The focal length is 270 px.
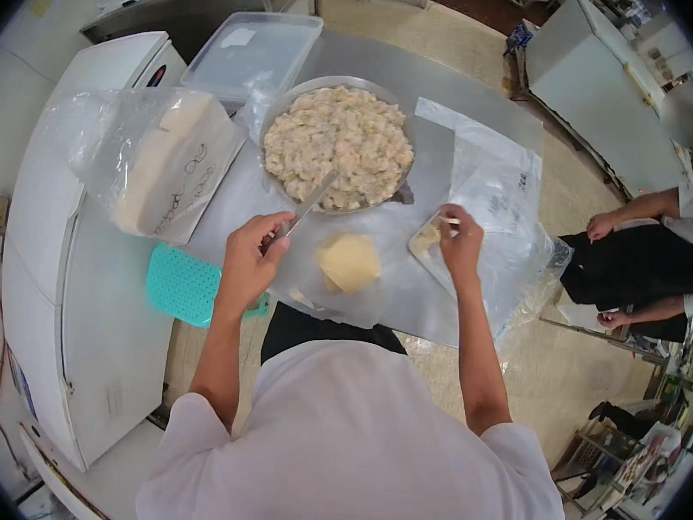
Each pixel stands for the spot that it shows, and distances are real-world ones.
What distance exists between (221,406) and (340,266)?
0.315m

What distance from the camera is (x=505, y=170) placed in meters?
0.564

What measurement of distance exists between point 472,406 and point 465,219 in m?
0.315

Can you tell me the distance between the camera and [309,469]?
166mm

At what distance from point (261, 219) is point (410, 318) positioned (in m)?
0.409

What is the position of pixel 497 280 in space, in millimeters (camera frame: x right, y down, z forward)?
(354, 48, 552)

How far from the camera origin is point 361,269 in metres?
0.487

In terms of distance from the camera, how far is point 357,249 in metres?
0.484

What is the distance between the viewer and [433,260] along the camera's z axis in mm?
519

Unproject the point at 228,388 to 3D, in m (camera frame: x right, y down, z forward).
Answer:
(-0.171, 0.186, 0.327)

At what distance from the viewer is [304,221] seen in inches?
20.58

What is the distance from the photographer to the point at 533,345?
60.01 inches

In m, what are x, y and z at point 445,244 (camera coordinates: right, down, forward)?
(0.164, -0.025, 0.420)

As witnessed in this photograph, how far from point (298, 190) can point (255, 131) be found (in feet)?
0.578

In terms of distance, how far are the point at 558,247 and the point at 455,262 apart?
1.259 ft

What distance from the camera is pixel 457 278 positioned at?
40.1 centimetres

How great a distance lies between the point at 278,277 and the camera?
1.713ft
